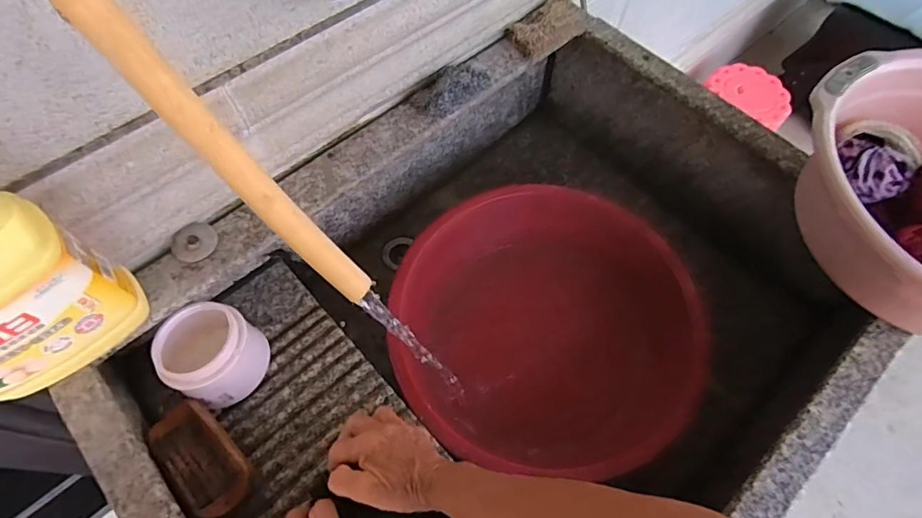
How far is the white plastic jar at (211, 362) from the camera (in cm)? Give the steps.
Endpoints: (150, 355), (270, 355)
True span ≈ 13.0 cm
Span in the image = 270 - 150 = 120 px
Focal length ≈ 500 px
Distance from the camera = focal length · true span / span in the image = 500 · 13.0 / 120 = 54.2 cm
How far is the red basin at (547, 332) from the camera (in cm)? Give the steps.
Endpoints: (386, 338), (710, 338)
True span ≈ 42.6 cm
Span in the image = 710 - 386 = 324 px
Distance from the camera = focal length · true span / span in the image = 500 · 42.6 / 324 = 65.7 cm
